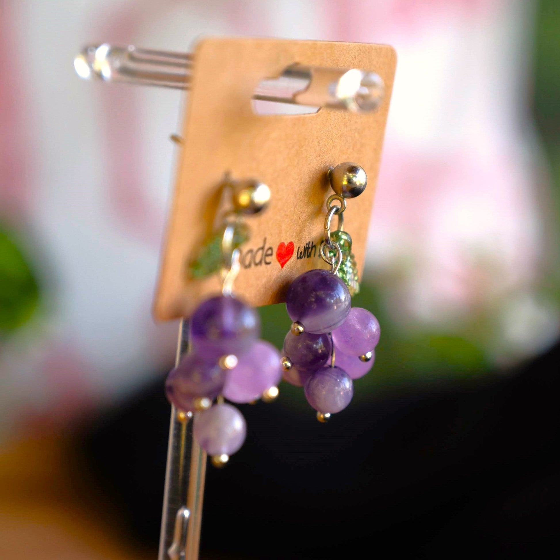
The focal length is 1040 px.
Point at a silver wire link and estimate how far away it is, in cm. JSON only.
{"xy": [327, 232], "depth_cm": 15.9}
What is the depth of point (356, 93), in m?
0.132
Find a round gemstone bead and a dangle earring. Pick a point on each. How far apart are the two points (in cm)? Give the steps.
Round gemstone bead: at (223, 326), depth ≈ 13.1 cm
Dangle earring: at (226, 340), depth ≈ 13.1 cm
Gap in the image plane ≈ 0.2 cm
Depth gap = 13.1 - 13.1 = 0.0 cm
Distance = √(gap in the image plane² + depth gap²) = √(0.2² + 0.0²) = 0.2 cm
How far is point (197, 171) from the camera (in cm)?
13.2
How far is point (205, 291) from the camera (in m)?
0.140
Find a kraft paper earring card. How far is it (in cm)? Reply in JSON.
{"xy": [268, 163], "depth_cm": 14.4}
